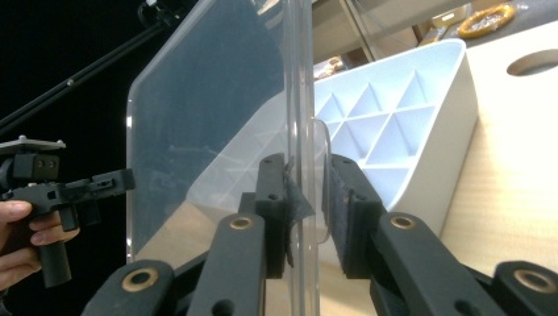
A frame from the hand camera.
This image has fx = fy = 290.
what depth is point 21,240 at Approximately 32.3 cm
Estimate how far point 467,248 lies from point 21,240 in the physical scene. Approximately 44.6 cm
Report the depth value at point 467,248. Approximately 20.7 cm
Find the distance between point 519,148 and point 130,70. Approximately 132.0 cm
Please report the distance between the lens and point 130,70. Approximately 120.4 cm
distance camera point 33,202 Approximately 29.7 cm
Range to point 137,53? Approximately 122.9 cm
